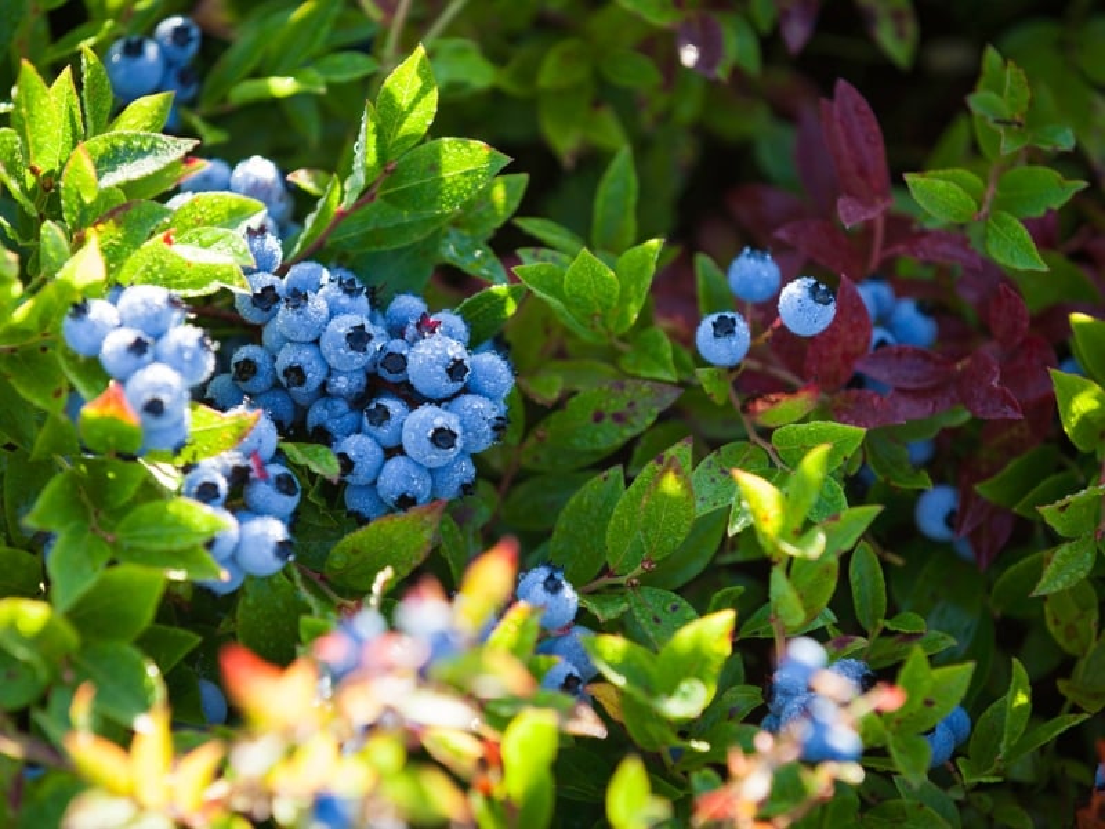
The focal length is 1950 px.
**Question:** How far back from the lens is the green leaf seen at (384, 547) (inches)? Number only.
**Answer:** 10.7

**Question:** How far does the blueberry seen at (149, 308) lie from the point of view of this shot (inches)? Number only.
**Answer:** 10.2

**Question:** Estimate how far from the lens the red leaf seen at (857, 155) is. Report lengths in inches. Number only.
**Answer:** 13.4

**Question:** How far is the blueberry seen at (149, 308) away from the blueberry cluster seen at (366, 383) (inches)? Number only.
**Answer:** 1.6

**Question:** 8 inches — is the blueberry cluster seen at (366, 383) closer than that to the camera? Yes or no?
**Answer:** no

**Question:** Using depth, how far is the green leaf seen at (384, 547) from the red leaf seen at (857, 155) (inches)? Number only.
**Answer:** 4.7

